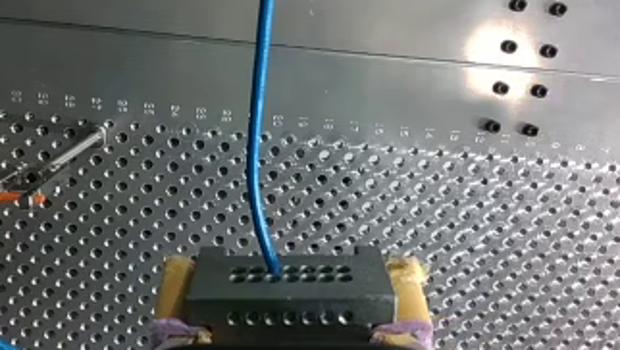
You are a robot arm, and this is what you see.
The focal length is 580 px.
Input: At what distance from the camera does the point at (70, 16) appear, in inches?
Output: Estimated at 16.6 in.
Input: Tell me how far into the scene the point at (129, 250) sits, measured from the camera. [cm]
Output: Estimated at 47.3 cm.
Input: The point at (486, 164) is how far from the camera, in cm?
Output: Maybe 46.9 cm.
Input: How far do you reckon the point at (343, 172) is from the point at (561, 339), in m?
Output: Approximately 0.248 m.
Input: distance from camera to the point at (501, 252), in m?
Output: I'd estimate 0.491 m.
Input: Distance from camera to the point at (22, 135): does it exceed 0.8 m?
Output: Nope.
